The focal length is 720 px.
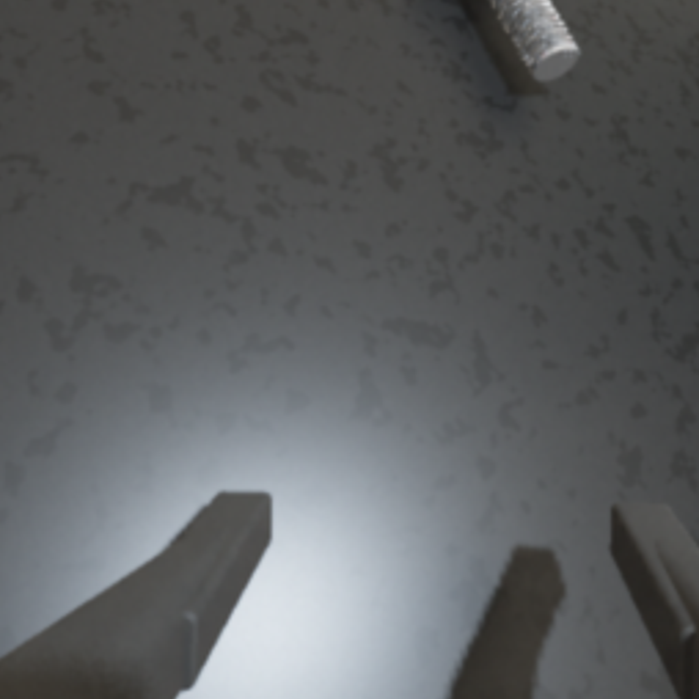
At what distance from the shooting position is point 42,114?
164mm

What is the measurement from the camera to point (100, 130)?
0.166m

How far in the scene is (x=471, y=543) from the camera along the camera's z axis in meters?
0.153

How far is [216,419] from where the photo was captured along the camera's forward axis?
0.489 ft

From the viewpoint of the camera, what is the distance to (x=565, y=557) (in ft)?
0.513

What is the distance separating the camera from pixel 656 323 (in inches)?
7.36

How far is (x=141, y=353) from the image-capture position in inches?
5.91

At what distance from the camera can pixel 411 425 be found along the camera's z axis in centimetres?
15.9

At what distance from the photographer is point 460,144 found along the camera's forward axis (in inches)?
7.60
